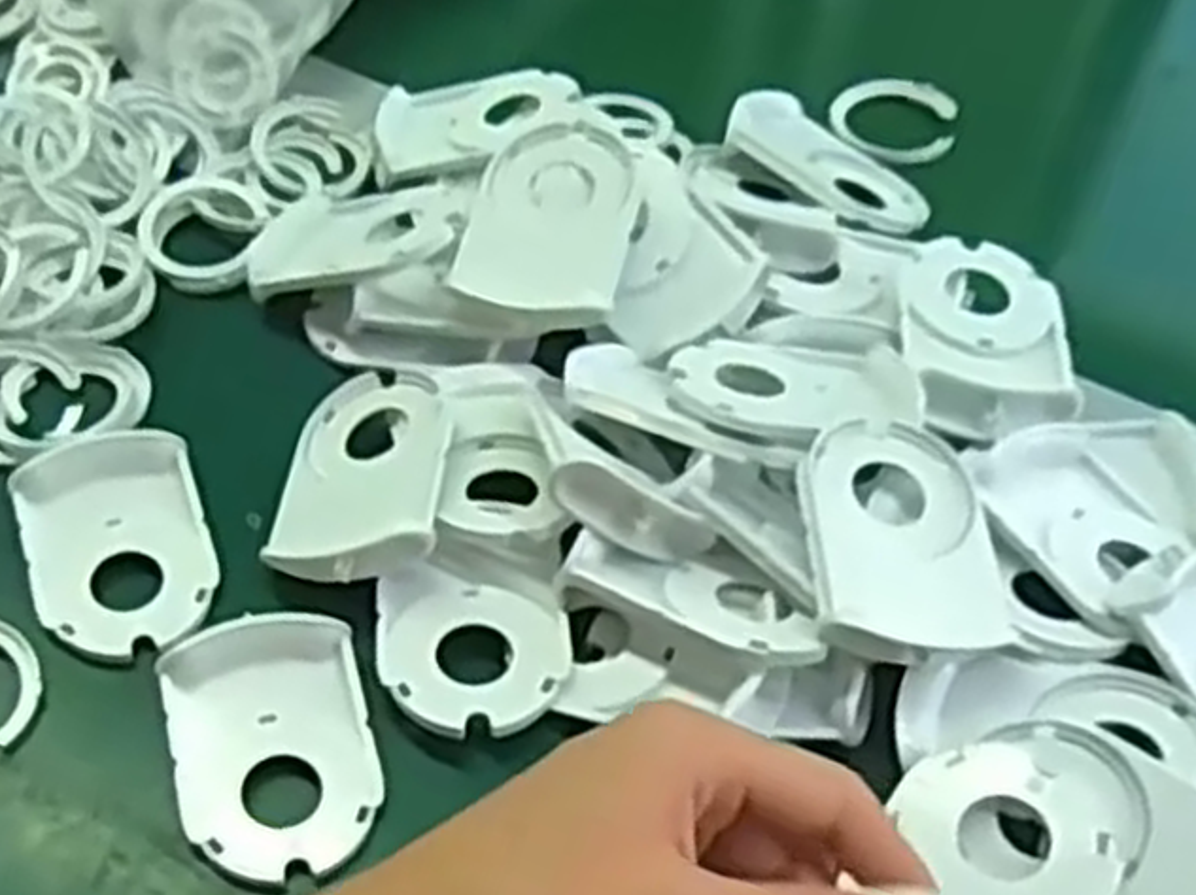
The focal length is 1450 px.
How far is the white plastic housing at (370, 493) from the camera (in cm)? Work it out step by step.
Endpoints: (365, 373), (363, 580)
Actual span ≈ 6.7 cm
Span in the image = √((365 − 363)² + (580 − 373)²) = 207 px
Distance from the camera = focal length × actual span ÷ span in the image = 1450 × 6.7 ÷ 207 = 46.9 cm
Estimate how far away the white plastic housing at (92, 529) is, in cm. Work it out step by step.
Endpoints: (67, 440), (129, 661)
Actual span ≈ 7.4 cm
Span in the image = √((129 − 67)² + (661 − 440)²) = 230 px
Distance from the camera = focal length × actual span ÷ span in the image = 1450 × 7.4 ÷ 230 = 46.7 cm
